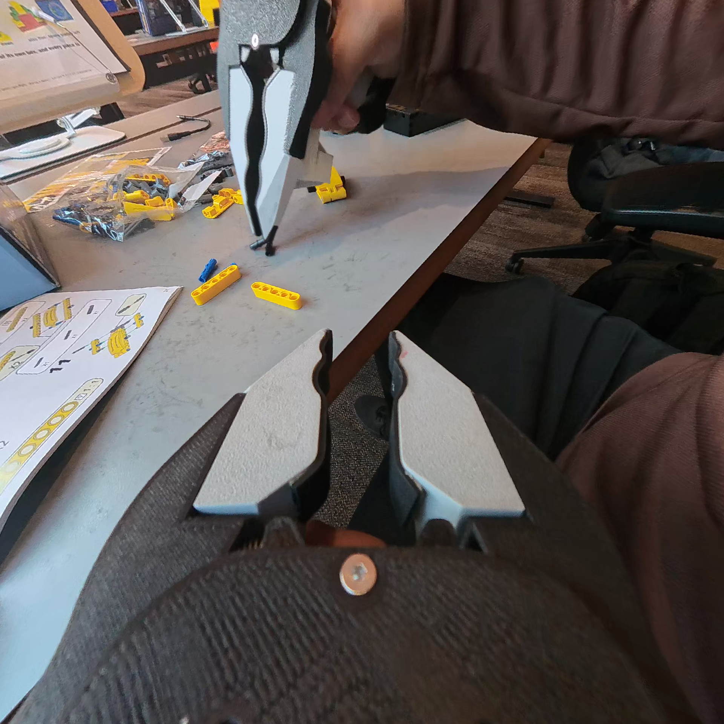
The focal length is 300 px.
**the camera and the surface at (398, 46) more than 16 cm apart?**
Yes.

